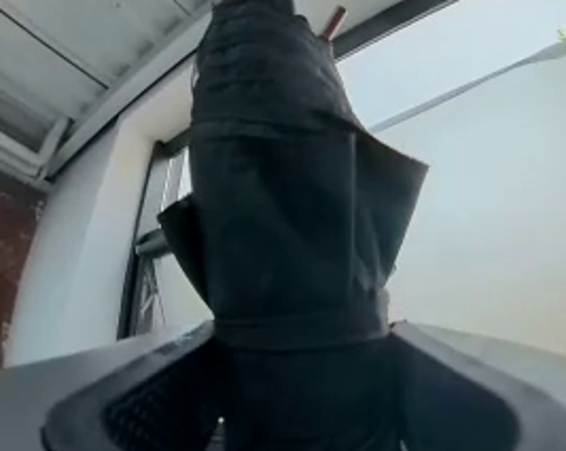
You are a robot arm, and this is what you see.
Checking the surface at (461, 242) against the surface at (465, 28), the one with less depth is the surface at (461, 242).
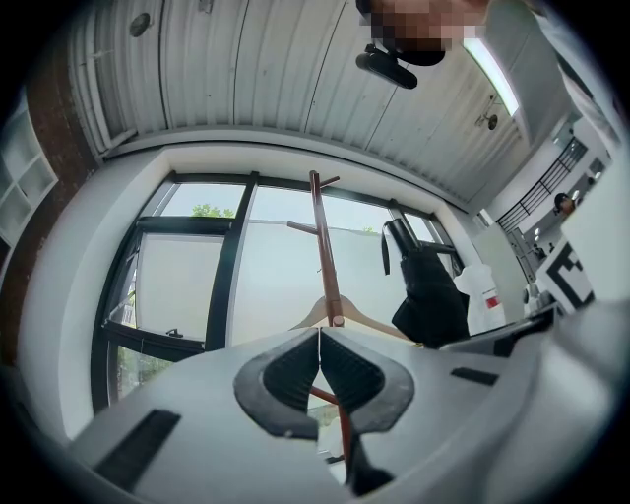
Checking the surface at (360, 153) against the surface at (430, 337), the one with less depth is the surface at (430, 337).
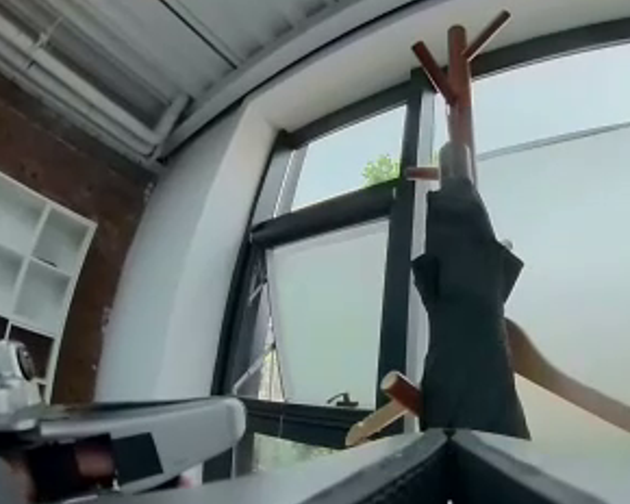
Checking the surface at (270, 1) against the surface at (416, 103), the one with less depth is the surface at (416, 103).
